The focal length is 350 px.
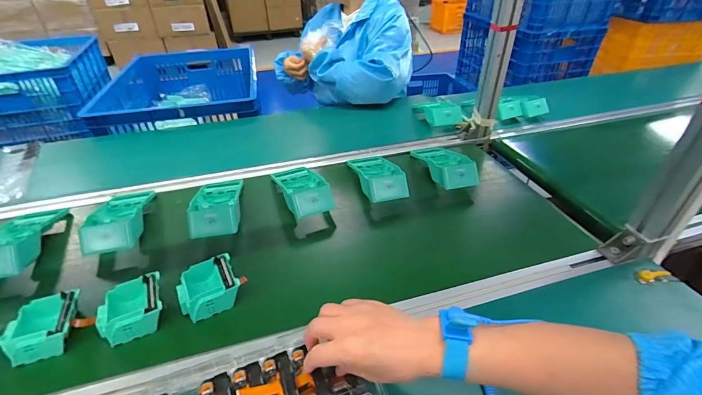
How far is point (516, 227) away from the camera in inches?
31.07

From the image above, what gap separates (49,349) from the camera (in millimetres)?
440

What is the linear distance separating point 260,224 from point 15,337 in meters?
0.354

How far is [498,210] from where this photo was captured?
0.817m

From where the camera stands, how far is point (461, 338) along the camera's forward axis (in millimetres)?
313

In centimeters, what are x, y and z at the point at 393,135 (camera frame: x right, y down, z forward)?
(13.3, -19.4, 110.6)

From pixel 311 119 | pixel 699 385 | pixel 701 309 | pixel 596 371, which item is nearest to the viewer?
pixel 699 385

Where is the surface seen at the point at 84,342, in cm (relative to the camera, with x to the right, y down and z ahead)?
(-35.7, 19.4, 47.2)

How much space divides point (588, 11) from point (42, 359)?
2.737m

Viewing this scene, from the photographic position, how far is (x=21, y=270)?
0.551m

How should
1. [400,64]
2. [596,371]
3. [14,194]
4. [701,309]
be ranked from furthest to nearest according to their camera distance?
[400,64]
[14,194]
[701,309]
[596,371]

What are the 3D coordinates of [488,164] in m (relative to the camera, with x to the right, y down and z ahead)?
(0.353, -0.084, 0.901)

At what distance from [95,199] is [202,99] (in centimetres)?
101.1

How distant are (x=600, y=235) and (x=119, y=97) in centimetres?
155.4

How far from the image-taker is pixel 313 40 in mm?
1151

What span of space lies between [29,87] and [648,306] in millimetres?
2095

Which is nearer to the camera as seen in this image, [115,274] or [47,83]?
[115,274]

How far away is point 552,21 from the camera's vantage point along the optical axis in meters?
2.031

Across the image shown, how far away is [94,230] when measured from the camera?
0.566m

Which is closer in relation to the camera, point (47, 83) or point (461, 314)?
point (461, 314)

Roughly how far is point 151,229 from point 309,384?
1.517ft

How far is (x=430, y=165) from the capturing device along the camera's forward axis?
0.772m

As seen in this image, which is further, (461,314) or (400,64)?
(400,64)
